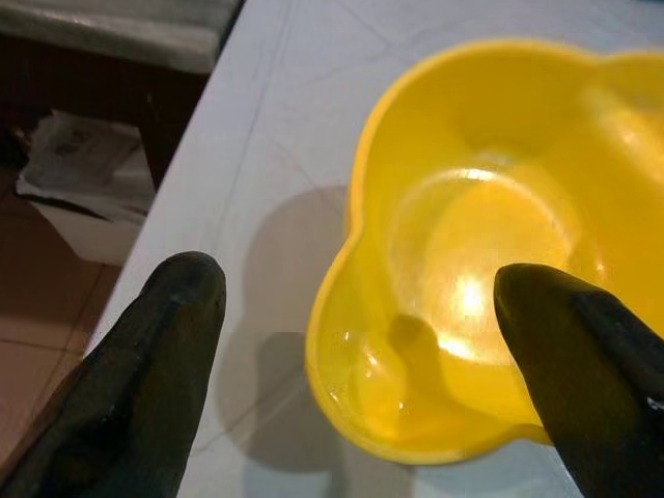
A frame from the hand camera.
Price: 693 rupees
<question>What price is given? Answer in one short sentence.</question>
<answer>The price given is 693 rupees.</answer>
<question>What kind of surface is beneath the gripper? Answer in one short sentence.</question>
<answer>It is a smooth, light grey or whitish tabletop or counter.</answer>
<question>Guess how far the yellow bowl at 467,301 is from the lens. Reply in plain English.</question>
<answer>The yellow bowl at 467,301 appears at a camera distance of 154 mm.</answer>
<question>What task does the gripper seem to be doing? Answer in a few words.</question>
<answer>Grasping a yellow bowl's rim</answer>
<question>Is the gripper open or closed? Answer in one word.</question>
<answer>Open</answer>
